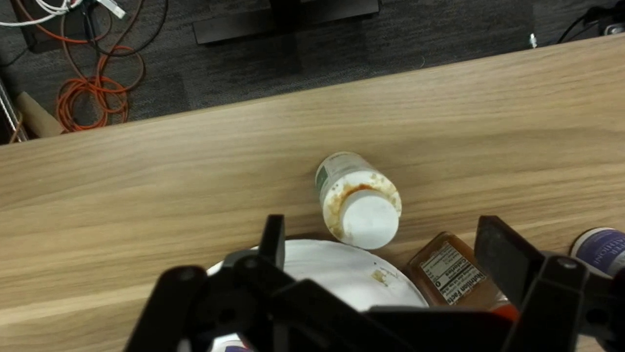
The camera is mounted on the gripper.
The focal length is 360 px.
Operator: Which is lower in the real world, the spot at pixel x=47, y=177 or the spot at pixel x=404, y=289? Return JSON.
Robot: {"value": "spot at pixel x=47, y=177"}
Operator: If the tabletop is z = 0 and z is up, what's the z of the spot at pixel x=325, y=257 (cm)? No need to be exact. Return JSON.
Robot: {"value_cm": 2}
